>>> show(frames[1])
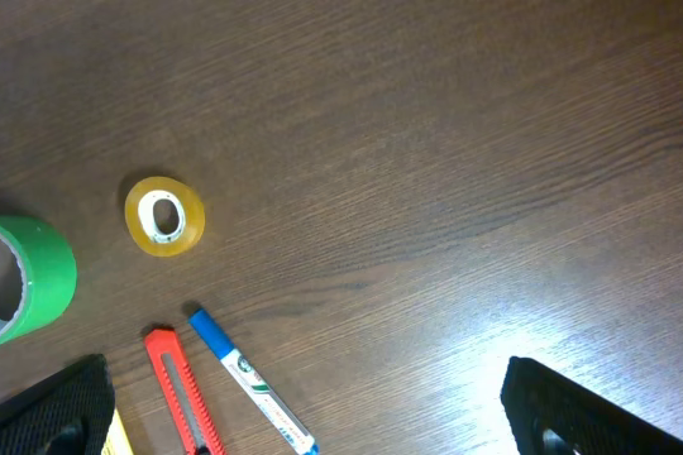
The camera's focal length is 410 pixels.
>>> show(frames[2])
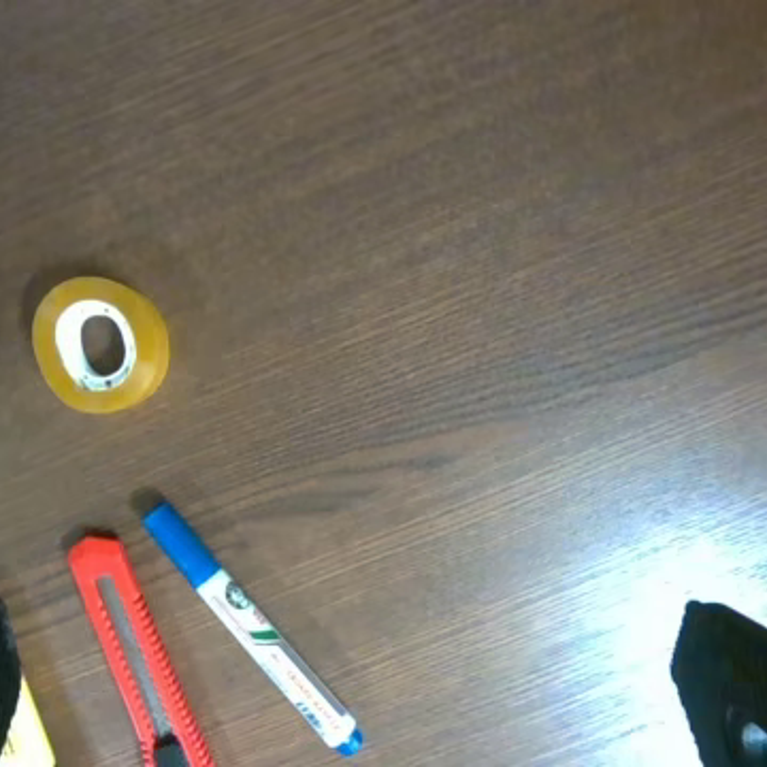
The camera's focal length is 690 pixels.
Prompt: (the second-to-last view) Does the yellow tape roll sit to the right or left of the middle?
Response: Left

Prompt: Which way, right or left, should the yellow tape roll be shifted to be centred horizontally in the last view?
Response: Right

